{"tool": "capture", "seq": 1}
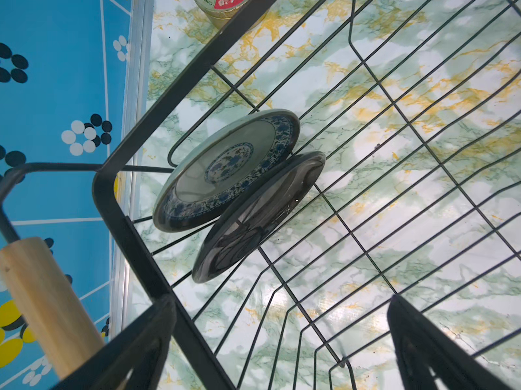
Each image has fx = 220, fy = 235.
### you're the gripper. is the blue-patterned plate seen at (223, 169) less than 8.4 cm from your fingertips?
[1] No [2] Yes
1

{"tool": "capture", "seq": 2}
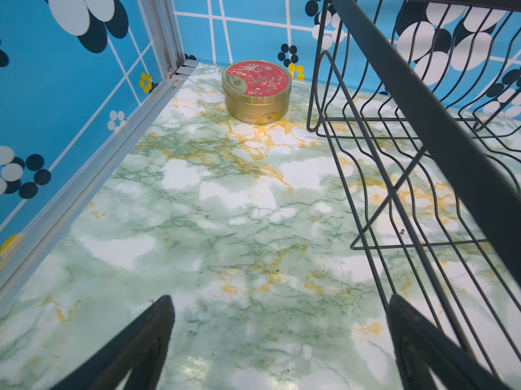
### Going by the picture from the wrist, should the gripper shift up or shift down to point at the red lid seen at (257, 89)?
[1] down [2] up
2

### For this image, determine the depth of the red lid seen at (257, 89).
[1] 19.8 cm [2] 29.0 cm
2

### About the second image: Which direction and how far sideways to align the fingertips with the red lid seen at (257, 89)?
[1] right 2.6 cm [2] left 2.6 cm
2

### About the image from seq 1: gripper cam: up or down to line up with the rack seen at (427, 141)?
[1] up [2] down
1

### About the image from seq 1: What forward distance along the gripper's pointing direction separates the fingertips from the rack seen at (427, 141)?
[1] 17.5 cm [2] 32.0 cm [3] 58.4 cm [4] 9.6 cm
1

